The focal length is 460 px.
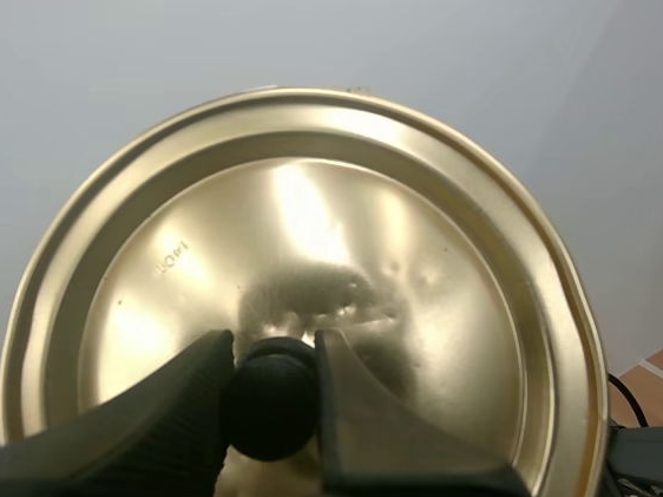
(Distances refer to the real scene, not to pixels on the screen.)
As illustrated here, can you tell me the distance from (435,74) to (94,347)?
1.346 feet

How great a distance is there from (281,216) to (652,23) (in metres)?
0.587

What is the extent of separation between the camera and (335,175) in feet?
0.464

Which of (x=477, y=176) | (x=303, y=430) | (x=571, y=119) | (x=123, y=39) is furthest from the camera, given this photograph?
(x=571, y=119)

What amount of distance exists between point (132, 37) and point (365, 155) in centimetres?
30.3

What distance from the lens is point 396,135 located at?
132mm

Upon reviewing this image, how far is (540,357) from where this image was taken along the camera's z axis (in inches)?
5.12

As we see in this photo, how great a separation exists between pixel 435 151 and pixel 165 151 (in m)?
0.081

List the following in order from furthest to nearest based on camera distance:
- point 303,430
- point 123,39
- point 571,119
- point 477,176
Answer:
point 571,119 > point 123,39 > point 477,176 > point 303,430

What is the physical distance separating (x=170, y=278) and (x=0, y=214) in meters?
0.305

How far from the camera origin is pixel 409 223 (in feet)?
0.459

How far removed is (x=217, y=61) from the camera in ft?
1.237

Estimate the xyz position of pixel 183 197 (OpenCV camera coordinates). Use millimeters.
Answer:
(-47, -16, 146)

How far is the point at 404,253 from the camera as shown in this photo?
140mm

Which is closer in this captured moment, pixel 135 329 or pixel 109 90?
pixel 135 329

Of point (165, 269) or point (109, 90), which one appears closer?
point (165, 269)

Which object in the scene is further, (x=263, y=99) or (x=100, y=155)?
(x=100, y=155)

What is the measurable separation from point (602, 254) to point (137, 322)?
614 millimetres

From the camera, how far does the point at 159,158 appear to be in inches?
5.51

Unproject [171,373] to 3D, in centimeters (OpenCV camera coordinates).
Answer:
(-3.4, 2.6, 9.7)

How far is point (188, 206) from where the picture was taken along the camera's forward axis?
0.479 feet

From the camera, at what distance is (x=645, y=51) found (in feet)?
1.721

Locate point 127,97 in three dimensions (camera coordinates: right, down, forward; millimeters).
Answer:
(-164, -122, 362)
